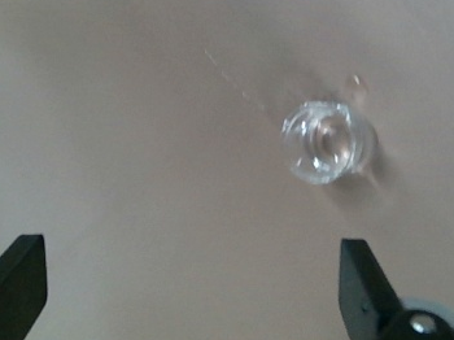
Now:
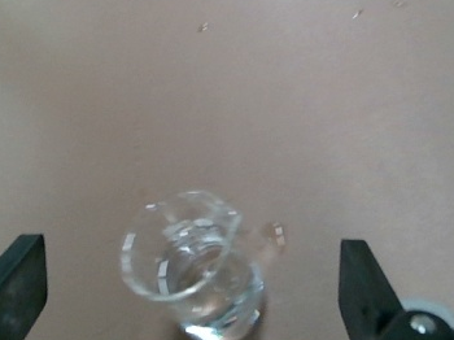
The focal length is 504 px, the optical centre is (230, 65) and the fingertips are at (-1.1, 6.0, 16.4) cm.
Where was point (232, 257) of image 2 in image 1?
[343, 118]
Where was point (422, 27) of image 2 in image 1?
out of view
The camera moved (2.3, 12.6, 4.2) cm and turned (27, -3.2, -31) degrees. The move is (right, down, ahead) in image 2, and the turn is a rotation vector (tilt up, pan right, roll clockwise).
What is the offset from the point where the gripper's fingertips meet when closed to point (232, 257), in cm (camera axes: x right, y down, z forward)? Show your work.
Match in image 1: (343, 118)
Lens distortion: small
Without the rotation = (343, 118) rotated by (-27, 3.2, 31) degrees = (272, 459)
Parallax in y = 459 - 257 = 202 px
Pixels from centre = 459 - 65 = 394 px
Depth = (focal length * move down - pixels from centre * move ahead) / parallax = (504 * 12.6 - 394 * 4.2) / 202 = (6350.4 - 1654.8) / 202 = 4695.6 / 202 = 23.2 cm
Right of the camera = (x - centre x) * depth / focal length = (232 - 230) * 23.2 / 504 = 0.1 cm
Down from the camera = (y - centre y) * depth / focal length = (257 - 65) * 23.2 / 504 = 8.8 cm
Offset = (right, down, depth) - fingertips = (0.1, 8.8, 23.2) - (-1.1, 6.0, 16.4) = (1.2, 2.8, 6.8) cm
Between the fingers? no
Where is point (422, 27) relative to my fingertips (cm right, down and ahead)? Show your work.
Match in image 1: out of view, so can't triangulate
Depth by eye ≈ 32.5 cm
Right of the camera = (x - centre x) * depth / focal length = (422 - 230) * 32.5 / 504 = 12.4 cm
Down from the camera = (y - centre y) * depth / focal length = (27 - 65) * 32.5 / 504 = -2.5 cm
Offset = (right, down, depth) - fingertips = (12.4, -2.5, 32.5) - (-1.1, 6.0, 16.4) = (13.5, -8.5, 16.1) cm
Between the fingers? no
